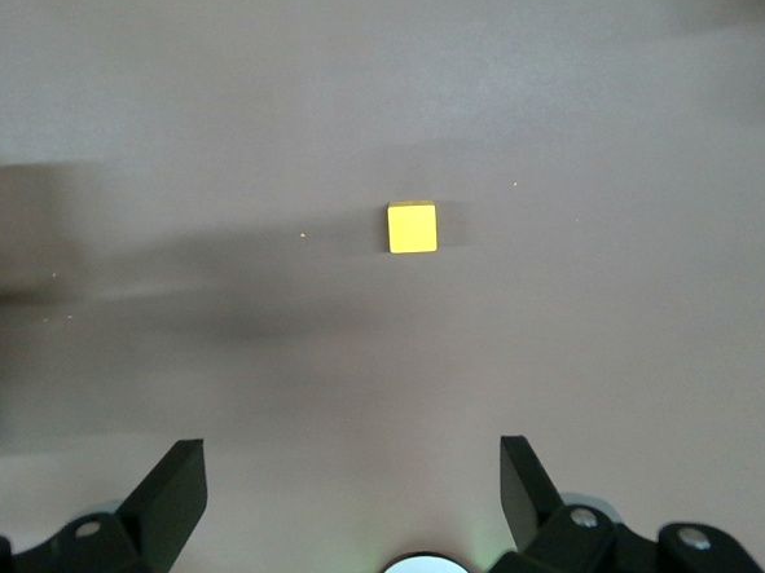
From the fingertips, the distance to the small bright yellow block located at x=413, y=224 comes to 0.378 m.
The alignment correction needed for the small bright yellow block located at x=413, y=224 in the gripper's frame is 0.043 m to the right and 0.059 m up.
